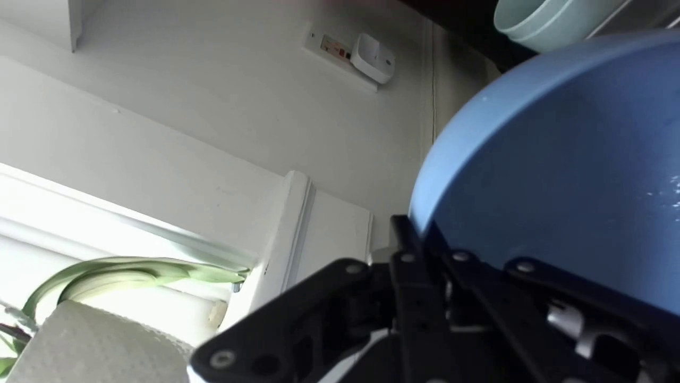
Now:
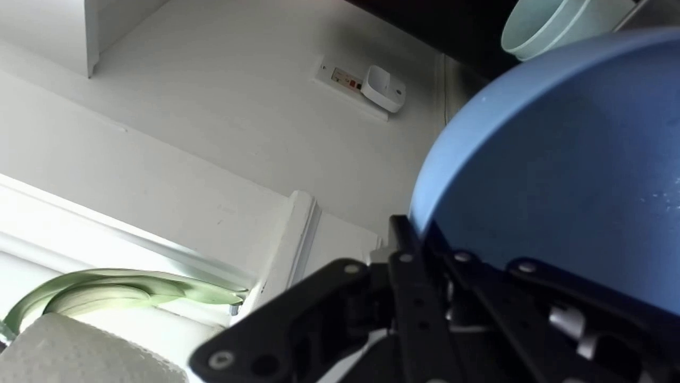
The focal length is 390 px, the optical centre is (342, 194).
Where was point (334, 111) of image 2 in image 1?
[324, 83]
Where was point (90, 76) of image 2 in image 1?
[74, 50]
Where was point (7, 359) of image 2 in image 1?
[34, 349]
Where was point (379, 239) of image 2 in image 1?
[371, 215]
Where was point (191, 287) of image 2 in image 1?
[195, 268]
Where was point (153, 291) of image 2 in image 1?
[159, 274]
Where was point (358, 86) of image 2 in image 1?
[347, 55]
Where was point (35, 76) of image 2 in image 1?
[16, 52]
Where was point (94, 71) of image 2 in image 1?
[77, 44]
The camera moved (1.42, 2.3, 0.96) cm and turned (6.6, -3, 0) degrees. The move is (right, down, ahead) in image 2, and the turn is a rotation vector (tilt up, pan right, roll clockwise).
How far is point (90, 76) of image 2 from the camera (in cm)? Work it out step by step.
In image 1: (74, 50)
Lens distortion: small
Corrected for the turn = (74, 50) rotated by (-6.6, 3, 0) degrees = (111, 103)
Disparity in y = 103 − 76 = 27 px
Pixels from centre = 103 − 194 = -91 px
Depth = (focal length × move down − pixels from centre × move ahead) ÷ disparity = (390 × 2.3 − (-91) × 0.96) ÷ 27 = (897 − (-87.36)) ÷ 27 = 984.36 ÷ 27 = 36.5 cm
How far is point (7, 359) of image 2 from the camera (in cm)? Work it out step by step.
In image 1: (34, 349)
Lens distortion: small
Corrected for the turn = (34, 349) rotated by (-6.6, 3, 0) degrees = (51, 396)
Disparity in x = 51 − 7 = 44 px
Pixels from centre = 51 − 342 = -291 px
Depth = (focal length × move right − pixels from centre × move ahead) ÷ disparity = (390 × 1.42 − (-291) × 0.96) ÷ 44 = (553.8 − (-279.36)) ÷ 44 = 833.16 ÷ 44 = 18.9 cm
